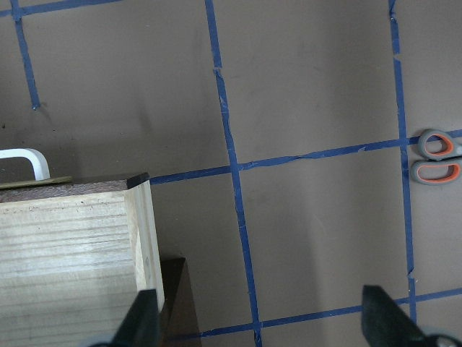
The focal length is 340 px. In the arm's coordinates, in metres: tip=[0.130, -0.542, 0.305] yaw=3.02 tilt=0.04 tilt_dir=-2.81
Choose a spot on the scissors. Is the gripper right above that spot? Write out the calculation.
Scissors: at (448, 158)
Where the gripper would land: (233, 194)
Offset right in the image ≈ 0.306 m
Offset up in the image ≈ 0.043 m
Image right, in the arm's axes = (cos(yaw), sin(yaw)) = (cos(3.02), sin(3.02)) = (-0.993, 0.121)
Image up, in the arm's axes = (-sin(yaw), cos(yaw)) = (-0.121, -0.993)
Move = offset right × image right + offset up × image up = 0.306 × (-0.993, 0.121) + 0.043 × (-0.121, -0.993) = (-0.309, -0.006) m
Goal = tip + move = (0.130, -0.542) + (-0.309, -0.006) = (-0.179, -0.548) m
Length of the move = √((-0.309)² + (-0.006)²) = 0.309 m
Lined up (within 0.02 m)? 0.309 ≥ 0.02, so no
